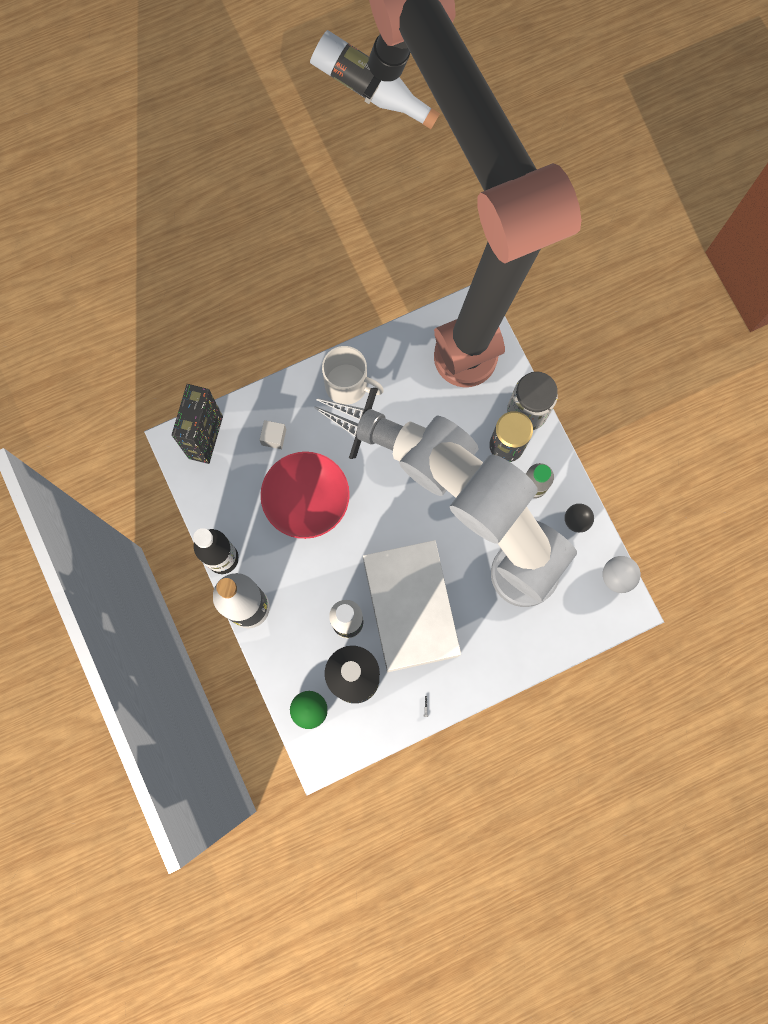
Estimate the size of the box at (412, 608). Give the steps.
Actual size ≈ 20.4 cm
Edges: (399, 548), (424, 663)
Size in the image = √((424 − 399)² + (663 − 548)²) = 118 px
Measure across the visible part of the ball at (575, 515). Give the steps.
Actual size ≈ 5.2 cm
Edges: (566, 511), (592, 524)
Size in the image = √((592 − 566)² + (524 − 511)²) = 29 px
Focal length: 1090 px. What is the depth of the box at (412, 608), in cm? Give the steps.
Distance = focal length × actual size / size in the image = 1090 × 20.4 / 118 = 188.4 cm
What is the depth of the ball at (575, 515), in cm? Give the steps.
Distance = focal length × actual size / size in the image = 1090 × 5.2 / 29 = 195.4 cm
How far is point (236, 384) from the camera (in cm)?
300.3
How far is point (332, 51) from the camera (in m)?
1.808
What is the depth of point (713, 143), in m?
3.147
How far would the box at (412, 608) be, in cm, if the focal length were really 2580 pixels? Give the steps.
Distance = focal length × actual size / size in the image = 2580 × 20.4 / 118 = 446.0 cm
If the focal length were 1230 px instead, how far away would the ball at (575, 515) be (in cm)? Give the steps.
Distance = focal length × actual size / size in the image = 1230 × 5.2 / 29 = 220.6 cm
